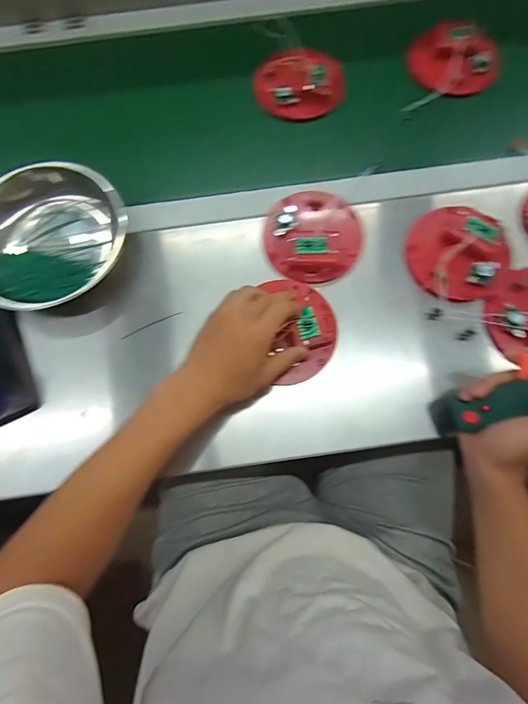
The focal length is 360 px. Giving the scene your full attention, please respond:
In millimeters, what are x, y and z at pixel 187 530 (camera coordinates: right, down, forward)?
(-103, 239, 487)

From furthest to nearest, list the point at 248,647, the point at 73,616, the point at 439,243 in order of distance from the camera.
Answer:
the point at 439,243 > the point at 248,647 > the point at 73,616

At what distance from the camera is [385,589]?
1.362 feet

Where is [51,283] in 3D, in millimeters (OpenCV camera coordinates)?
(-258, -83, 442)

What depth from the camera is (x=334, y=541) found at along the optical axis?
0.443m

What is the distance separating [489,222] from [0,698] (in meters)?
0.563

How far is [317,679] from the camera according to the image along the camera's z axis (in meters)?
0.241

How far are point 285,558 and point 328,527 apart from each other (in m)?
0.065

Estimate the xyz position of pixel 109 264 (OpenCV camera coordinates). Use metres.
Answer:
(-0.177, -0.100, 0.415)

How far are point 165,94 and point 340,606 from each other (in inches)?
26.76

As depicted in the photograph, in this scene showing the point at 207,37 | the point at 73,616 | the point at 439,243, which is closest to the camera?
the point at 73,616

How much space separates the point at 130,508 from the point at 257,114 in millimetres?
556

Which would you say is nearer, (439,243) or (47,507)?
(47,507)

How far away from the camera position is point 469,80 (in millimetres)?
508

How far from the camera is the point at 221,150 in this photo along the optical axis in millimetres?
572

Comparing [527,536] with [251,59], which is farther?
[251,59]

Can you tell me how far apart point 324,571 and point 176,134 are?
0.638 metres

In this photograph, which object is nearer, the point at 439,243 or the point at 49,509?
the point at 49,509

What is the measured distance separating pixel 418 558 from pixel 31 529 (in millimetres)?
449

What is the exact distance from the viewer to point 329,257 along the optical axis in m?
0.427

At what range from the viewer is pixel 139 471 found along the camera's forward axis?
1.141 feet

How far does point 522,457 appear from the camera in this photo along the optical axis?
1.064ft

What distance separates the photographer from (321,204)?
18.03 inches
